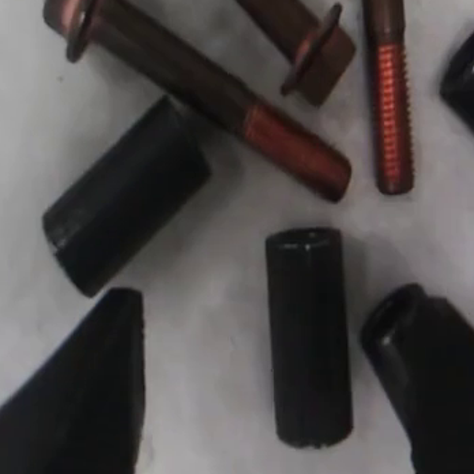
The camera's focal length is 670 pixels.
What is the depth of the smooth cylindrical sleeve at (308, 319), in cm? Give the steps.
Real size ≈ 4.3 cm
Edges: (303, 228), (315, 447)
Apparent size = √((315 − 303)² + (447 − 228)²) = 219 px
Depth = focal length × real size ÷ apparent size = 670 × 4.3 ÷ 219 = 13.2 cm
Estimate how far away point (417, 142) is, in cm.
15.2
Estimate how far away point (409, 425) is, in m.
0.12
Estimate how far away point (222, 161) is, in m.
0.15
